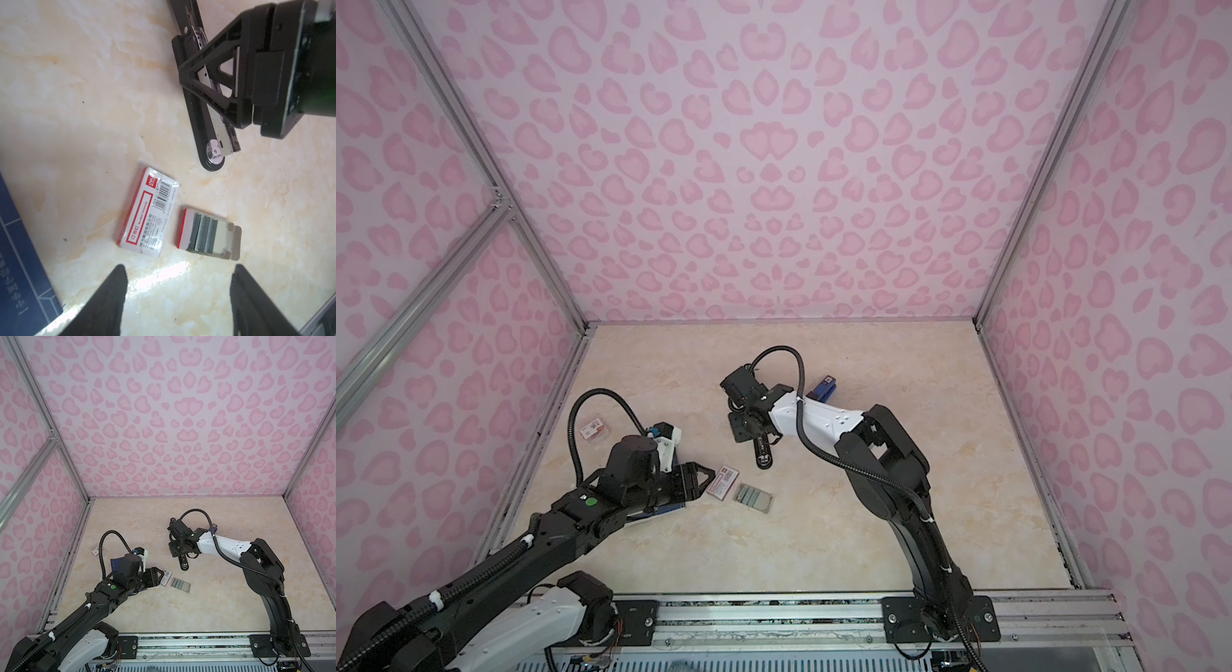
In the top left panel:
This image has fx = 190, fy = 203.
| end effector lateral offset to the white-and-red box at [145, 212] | left 2.7 cm |
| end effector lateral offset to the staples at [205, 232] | right 3.0 cm |
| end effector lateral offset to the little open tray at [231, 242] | right 6.6 cm |
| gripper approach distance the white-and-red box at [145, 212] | 7.1 cm |
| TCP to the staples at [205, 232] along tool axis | 9.0 cm |
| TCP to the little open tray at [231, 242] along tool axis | 10.2 cm |
